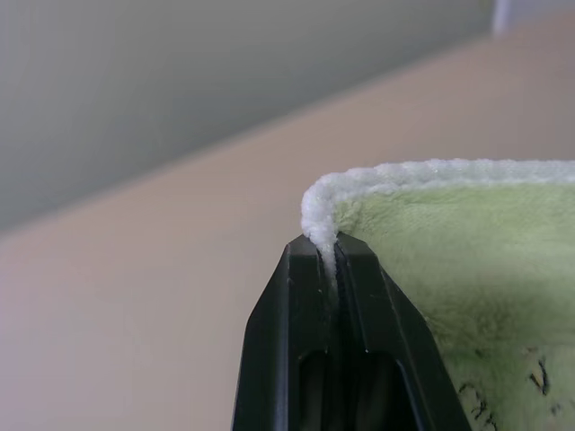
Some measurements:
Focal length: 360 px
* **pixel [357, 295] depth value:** 6.9 cm
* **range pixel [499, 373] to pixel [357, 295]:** 6.7 cm
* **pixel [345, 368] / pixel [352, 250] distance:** 2.6 cm
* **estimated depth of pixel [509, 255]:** 11.0 cm
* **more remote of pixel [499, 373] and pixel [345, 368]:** Pixel [499, 373]
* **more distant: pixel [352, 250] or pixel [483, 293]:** Pixel [483, 293]
